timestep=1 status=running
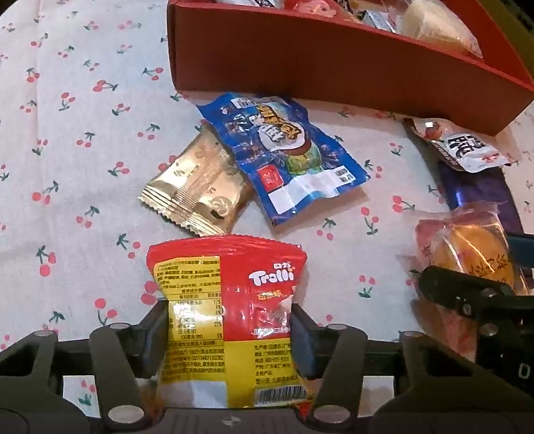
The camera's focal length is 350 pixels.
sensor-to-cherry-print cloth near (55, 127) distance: 0.192 metres.
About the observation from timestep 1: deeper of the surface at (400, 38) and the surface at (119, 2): The surface at (119, 2).
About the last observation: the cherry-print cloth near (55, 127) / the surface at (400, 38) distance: 0.226 metres.
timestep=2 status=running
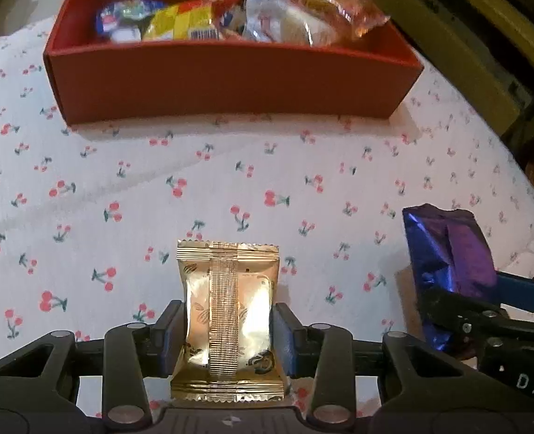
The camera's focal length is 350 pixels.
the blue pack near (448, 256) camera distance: 0.174 metres.
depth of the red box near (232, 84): 0.238 metres.
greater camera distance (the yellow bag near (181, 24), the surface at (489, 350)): The yellow bag near (181, 24).
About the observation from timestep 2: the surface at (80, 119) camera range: 0.227 metres.
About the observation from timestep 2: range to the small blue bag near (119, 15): 0.262 metres.
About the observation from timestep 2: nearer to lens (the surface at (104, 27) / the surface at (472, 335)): The surface at (472, 335).
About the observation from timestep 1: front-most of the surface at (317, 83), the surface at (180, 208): The surface at (180, 208).
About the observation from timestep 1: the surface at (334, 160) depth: 0.202 metres.
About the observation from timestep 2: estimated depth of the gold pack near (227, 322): 0.149 metres.
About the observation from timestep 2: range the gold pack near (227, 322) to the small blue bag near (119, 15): 0.285 metres.
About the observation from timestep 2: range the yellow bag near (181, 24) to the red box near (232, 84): 0.062 metres.
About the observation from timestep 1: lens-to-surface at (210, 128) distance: 0.196 metres.
